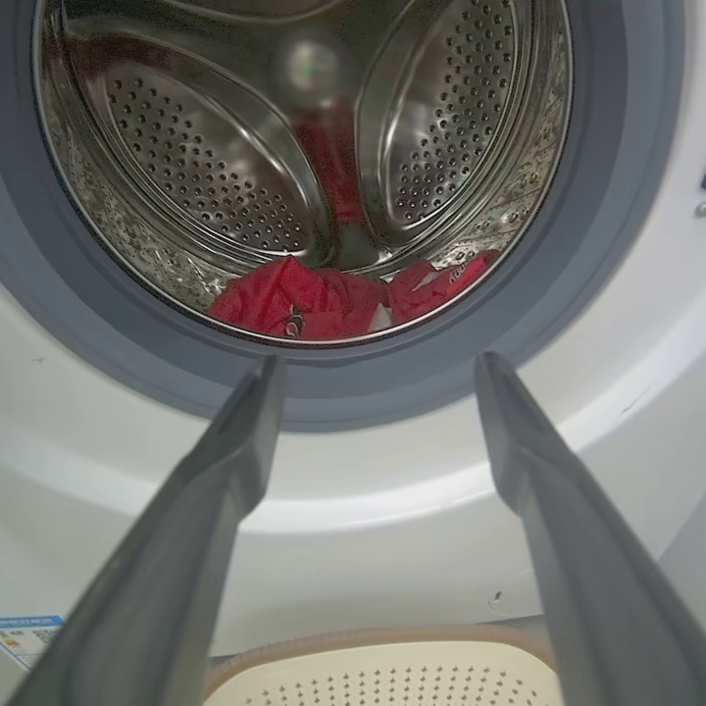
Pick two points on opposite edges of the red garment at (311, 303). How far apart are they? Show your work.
Real span ≈ 15.1 cm
Edge pixels: (229, 282), (371, 320)
Span in pixels = √((371 - 229)² + (320 - 282)²) = 147 px
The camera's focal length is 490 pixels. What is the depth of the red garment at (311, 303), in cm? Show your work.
Depth = focal length · real span / span in pixels = 490 · 15.1 / 147 = 50.3 cm
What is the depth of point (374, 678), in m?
0.390
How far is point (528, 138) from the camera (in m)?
0.585
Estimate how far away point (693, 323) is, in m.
0.297
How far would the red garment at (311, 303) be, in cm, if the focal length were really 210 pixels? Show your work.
Depth = focal length · real span / span in pixels = 210 · 15.1 / 147 = 21.6 cm
